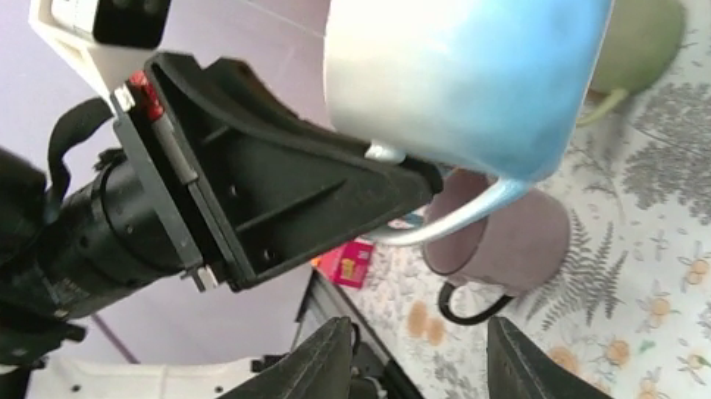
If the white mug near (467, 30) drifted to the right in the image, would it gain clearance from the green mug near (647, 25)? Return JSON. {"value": "no"}
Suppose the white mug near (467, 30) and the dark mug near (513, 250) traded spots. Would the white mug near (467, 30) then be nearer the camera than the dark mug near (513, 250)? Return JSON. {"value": "no"}
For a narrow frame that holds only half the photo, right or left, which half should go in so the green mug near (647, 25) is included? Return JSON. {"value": "right"}
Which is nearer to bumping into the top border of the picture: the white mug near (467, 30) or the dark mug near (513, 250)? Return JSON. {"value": "the white mug"}
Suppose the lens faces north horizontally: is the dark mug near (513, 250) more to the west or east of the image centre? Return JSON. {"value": "east"}
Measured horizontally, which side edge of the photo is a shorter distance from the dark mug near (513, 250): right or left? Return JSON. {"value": "right"}
